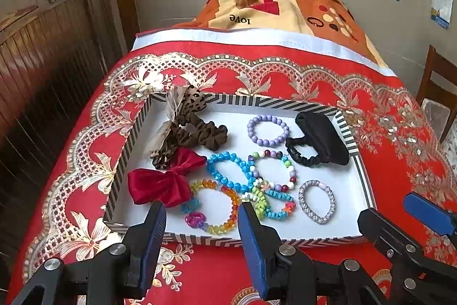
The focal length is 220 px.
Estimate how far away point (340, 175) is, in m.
0.286
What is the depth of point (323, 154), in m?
0.278
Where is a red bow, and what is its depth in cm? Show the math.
Pixel: (168, 187)
Opposite edges: (132, 199), (205, 163)
Size in pixels = sqrt((205 - 132)^2 + (199 - 163)^2) = 81 px
Actual size ≈ 9.8 cm
Depth = focal length * actual size / size in pixels = 220 * 9.8 / 81 = 26.6 cm
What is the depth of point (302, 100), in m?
0.398
